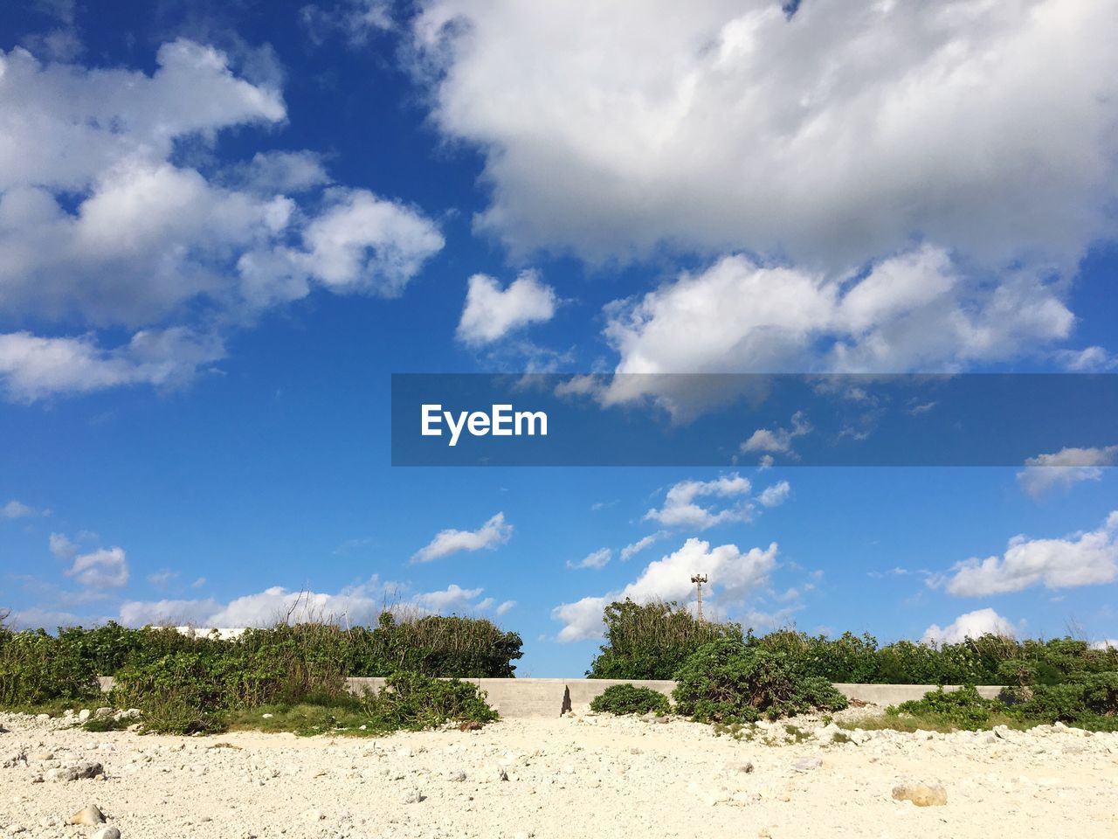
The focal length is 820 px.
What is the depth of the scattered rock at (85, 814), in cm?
547.7
